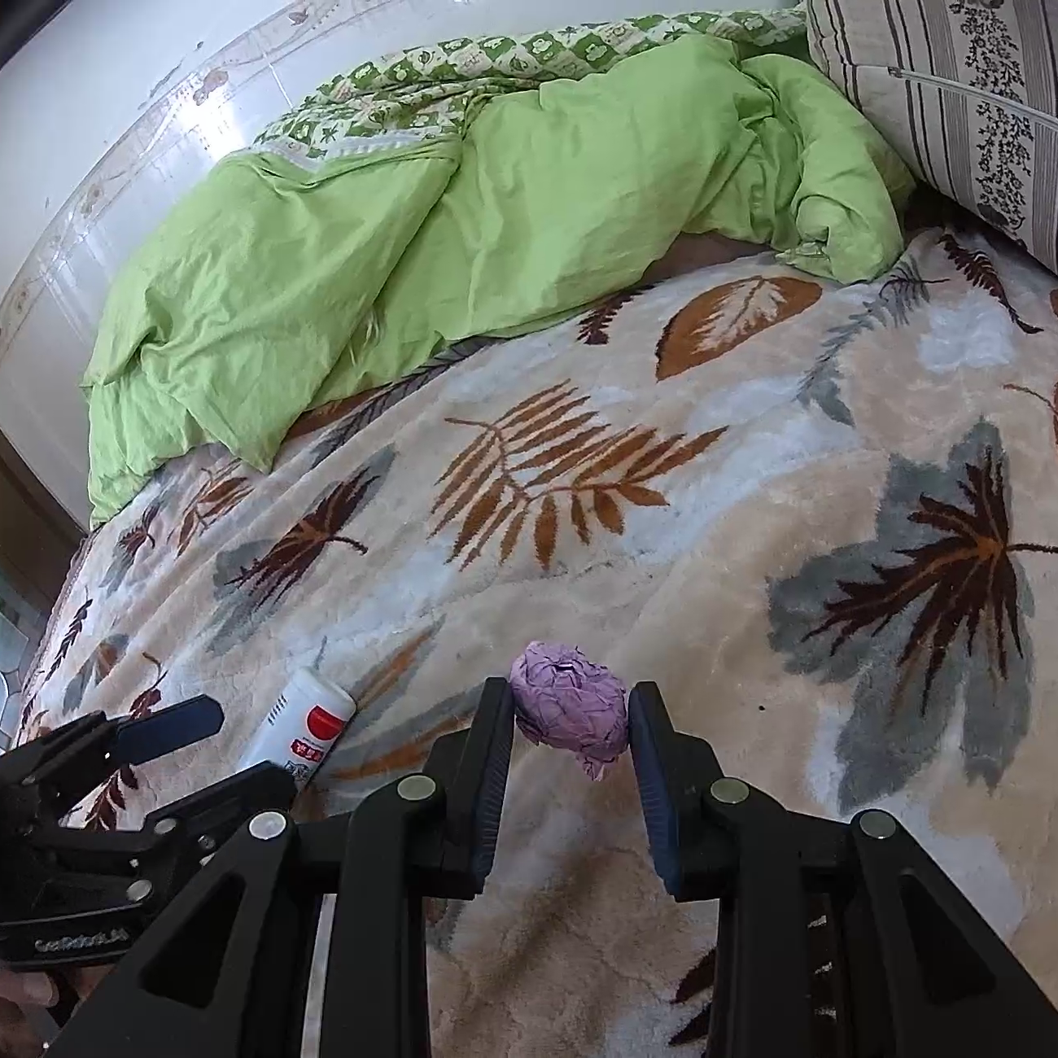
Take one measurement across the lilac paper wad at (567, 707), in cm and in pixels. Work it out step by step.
Physical size ≈ 2.4 cm
Edge pixels: (544, 743), (597, 664)
Apparent size = √((597 − 544)² + (743 − 664)²) = 95 px
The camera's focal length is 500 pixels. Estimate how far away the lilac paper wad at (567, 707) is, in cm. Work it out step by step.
Distance from the camera = focal length × physical size ÷ apparent size = 500 × 2.4 ÷ 95 = 12.6 cm
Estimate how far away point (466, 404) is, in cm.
33.1
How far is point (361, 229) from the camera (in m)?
0.341
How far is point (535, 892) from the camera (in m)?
0.127
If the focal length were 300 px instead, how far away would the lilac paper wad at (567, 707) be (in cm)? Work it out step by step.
Distance from the camera = focal length × physical size ÷ apparent size = 300 × 2.4 ÷ 95 = 7.6 cm
